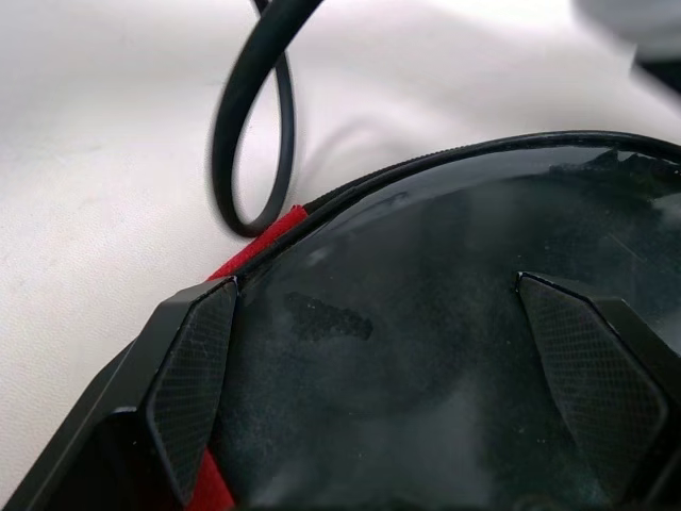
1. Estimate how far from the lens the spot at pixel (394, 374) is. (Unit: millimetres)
93 mm.
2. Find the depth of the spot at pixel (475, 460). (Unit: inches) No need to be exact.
3 in.
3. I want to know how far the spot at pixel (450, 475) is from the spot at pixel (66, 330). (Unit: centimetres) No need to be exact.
10 cm.
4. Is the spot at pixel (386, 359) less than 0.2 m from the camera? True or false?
True.
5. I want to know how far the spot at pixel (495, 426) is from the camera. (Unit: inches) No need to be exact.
3 in.
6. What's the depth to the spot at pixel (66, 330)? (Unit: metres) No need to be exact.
0.10 m.
